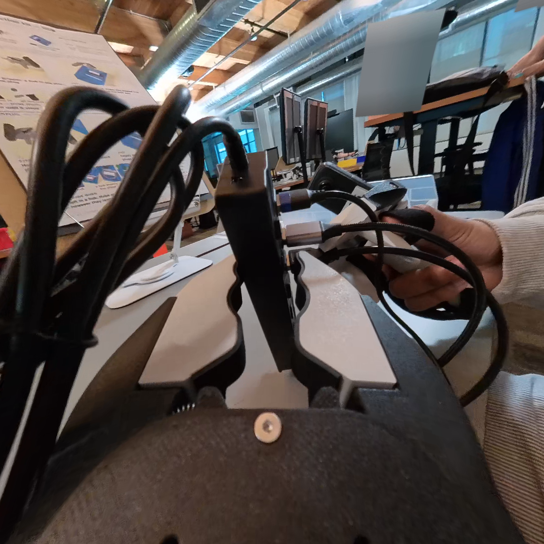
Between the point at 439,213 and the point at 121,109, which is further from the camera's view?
the point at 439,213

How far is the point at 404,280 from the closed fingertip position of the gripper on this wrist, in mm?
123

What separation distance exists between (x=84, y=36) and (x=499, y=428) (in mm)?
944

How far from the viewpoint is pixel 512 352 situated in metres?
0.975

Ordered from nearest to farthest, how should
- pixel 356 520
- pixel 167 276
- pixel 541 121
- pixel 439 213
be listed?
pixel 356 520 → pixel 439 213 → pixel 167 276 → pixel 541 121

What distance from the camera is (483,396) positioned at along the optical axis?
0.164 m

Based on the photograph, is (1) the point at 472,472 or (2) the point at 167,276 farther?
(2) the point at 167,276

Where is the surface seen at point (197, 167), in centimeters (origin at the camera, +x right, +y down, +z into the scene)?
(-2.7, -3.9, 8.4)

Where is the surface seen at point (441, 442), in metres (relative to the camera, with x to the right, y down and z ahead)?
(0.038, 0.038, 0.051)

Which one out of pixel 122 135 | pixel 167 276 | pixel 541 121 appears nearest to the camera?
pixel 122 135

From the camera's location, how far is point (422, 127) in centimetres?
143.4

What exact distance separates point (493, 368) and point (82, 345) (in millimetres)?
234

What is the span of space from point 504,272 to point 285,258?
18.5 cm

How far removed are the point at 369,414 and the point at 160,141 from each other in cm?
8.8

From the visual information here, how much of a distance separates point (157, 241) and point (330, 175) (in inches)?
9.11

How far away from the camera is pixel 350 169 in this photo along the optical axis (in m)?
3.478

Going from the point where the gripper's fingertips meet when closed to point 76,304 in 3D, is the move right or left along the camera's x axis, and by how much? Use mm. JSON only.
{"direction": "left", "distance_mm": 47}

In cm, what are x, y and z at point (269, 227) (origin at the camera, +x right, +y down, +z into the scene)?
(-0.1, -1.8, 9.4)

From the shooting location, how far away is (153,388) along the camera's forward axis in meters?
0.062

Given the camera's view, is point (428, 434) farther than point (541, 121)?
No

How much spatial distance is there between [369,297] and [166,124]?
90mm

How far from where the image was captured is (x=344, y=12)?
11.905ft

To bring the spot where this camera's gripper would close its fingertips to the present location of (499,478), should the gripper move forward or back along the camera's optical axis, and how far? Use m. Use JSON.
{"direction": "forward", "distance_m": 0.054}

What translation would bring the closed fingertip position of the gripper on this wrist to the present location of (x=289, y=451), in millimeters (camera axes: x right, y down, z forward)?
(5, 45, -98)

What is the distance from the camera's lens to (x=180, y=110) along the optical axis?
64 millimetres

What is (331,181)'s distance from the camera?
0.258 meters

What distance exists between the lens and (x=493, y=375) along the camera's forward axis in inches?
6.30
